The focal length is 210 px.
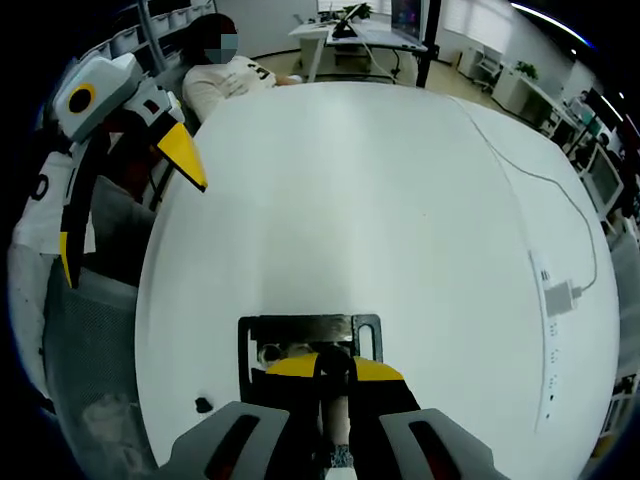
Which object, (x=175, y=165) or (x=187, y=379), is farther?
(x=187, y=379)

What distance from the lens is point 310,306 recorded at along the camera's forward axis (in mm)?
198

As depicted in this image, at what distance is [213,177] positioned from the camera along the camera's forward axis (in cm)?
26.8

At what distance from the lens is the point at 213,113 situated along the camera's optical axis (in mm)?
355

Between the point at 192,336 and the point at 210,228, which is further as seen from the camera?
the point at 210,228

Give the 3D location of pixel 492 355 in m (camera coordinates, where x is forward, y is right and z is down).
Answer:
(0.168, 0.185, 0.115)

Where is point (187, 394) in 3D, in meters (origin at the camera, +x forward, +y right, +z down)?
(0.159, -0.161, 0.158)

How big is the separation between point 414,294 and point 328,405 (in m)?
0.133

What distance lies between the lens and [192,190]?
10.31 inches

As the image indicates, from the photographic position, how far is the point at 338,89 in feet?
1.180

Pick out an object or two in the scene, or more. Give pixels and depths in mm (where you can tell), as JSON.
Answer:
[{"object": "vise", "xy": [300, 325], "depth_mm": 151}, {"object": "seated person", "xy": [230, 76]}]

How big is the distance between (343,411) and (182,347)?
18.4 cm

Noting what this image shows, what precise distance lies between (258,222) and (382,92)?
1.289 feet

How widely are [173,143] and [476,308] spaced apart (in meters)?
0.302

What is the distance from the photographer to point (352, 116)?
31.2 centimetres

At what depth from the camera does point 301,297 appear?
20.2 centimetres

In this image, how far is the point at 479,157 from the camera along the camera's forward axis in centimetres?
27.9

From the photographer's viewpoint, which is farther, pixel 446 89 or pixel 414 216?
pixel 446 89
